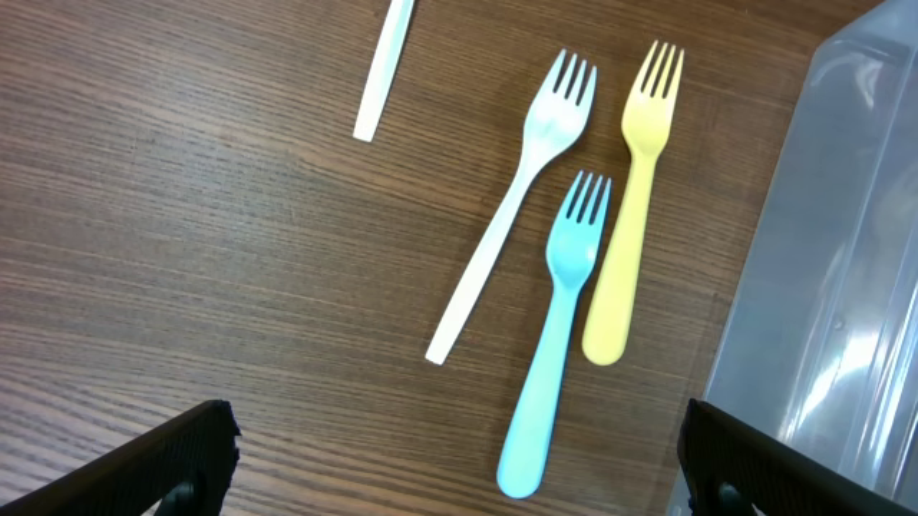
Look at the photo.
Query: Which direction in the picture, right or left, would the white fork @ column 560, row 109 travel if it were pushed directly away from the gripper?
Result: right
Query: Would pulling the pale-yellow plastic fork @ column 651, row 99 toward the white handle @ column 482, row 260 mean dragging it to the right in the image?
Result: no
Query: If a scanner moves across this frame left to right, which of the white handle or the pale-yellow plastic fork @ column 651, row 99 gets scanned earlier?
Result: the white handle
